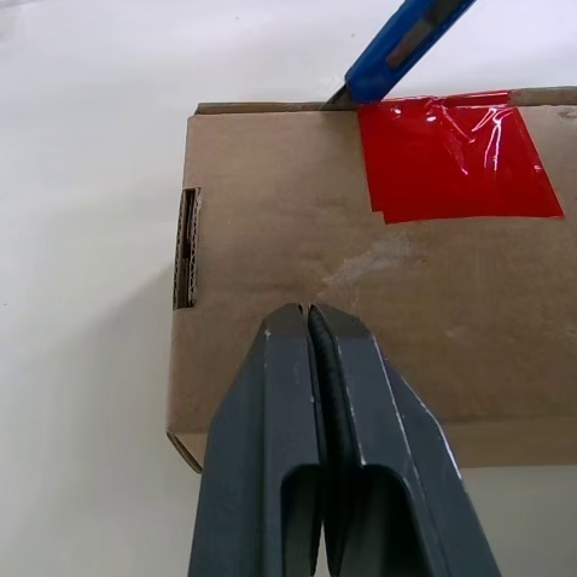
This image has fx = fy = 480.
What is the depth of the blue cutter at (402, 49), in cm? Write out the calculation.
True size ≈ 1.2 cm
Opposite edges: (381, 29), (416, 62)
Size in the image = √((416 − 381)² + (62 − 29)²) = 48 px
Distance = focal length × true size ÷ size in the image = 480 × 1.2 ÷ 48 = 12.0 cm
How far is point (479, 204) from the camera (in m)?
0.115
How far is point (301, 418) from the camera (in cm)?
6.1
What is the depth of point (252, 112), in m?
0.133
